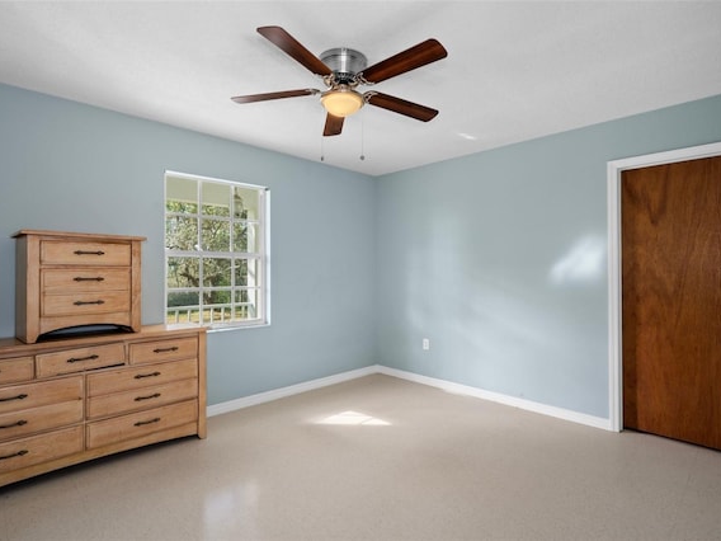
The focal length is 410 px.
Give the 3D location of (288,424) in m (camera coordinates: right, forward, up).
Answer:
(-0.61, 3.47, -1.32)

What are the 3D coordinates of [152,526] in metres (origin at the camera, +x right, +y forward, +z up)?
(-1.07, 2.10, -1.32)

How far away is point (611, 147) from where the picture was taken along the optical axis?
3371 millimetres

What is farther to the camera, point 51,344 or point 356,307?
point 356,307

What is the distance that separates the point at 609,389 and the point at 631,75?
2379 millimetres

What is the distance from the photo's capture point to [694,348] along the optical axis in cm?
304

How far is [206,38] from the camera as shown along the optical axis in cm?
218

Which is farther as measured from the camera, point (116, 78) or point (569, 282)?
point (569, 282)

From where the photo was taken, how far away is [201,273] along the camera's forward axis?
3.80 metres

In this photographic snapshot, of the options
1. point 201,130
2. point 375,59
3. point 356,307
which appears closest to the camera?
point 375,59

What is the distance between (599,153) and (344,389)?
3374 millimetres

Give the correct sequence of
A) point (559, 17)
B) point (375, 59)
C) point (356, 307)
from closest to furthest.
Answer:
point (559, 17), point (375, 59), point (356, 307)

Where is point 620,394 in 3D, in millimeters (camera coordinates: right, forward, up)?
(2134, 3329, -1019)

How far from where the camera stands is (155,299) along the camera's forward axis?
3410 millimetres

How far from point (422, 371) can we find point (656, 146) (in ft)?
10.3

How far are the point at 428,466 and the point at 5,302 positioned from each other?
3059 mm

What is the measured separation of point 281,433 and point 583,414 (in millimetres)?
2585

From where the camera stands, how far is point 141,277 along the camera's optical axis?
3125 mm

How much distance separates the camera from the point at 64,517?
2175 mm

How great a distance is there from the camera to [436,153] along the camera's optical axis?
429 cm

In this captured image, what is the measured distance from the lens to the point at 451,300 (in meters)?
4.54

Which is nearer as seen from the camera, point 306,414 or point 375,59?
point 375,59

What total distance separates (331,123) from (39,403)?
2.50 meters
